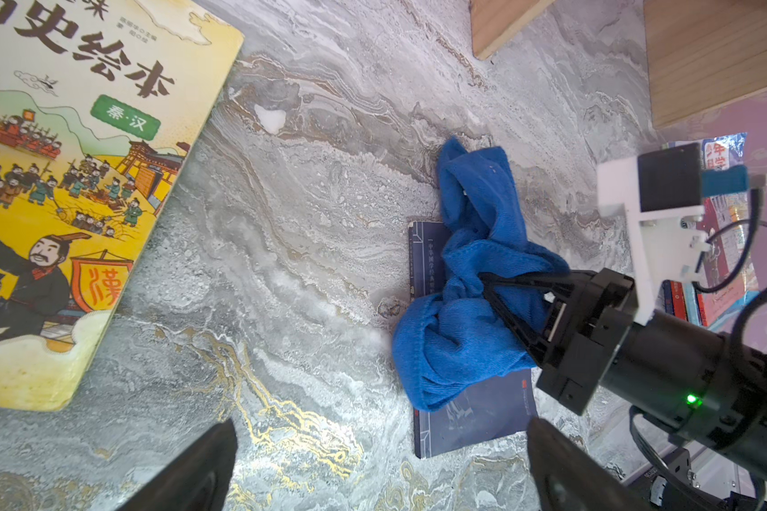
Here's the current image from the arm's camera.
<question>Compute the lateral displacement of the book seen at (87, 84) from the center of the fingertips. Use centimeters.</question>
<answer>Relative to the jaws, the side-to-side position of the book seen at (87, 84) is 16.6 centimeters left.</answer>
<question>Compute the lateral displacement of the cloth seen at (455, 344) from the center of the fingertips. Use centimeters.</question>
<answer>Relative to the jaws, the side-to-side position of the cloth seen at (455, 344) is 5.4 centimeters right.</answer>
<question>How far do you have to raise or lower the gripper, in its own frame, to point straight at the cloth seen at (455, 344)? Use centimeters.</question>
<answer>The TCP, moving up or down in the end effector's frame to center on the cloth seen at (455, 344), needs to go 6.3 centimeters down.</answer>
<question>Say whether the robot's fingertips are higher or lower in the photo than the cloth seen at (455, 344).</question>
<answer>In the photo, the robot's fingertips appear lower than the cloth seen at (455, 344).</answer>
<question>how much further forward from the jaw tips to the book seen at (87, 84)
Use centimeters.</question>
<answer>Ignoring sideways offset, the book seen at (87, 84) is ahead of the fingertips along the tool axis by 13.2 centimeters.</answer>
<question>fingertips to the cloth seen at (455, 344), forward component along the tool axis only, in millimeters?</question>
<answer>The cloth seen at (455, 344) lies ahead of the gripper tips, along the gripper axis, by 113 millimeters.</answer>
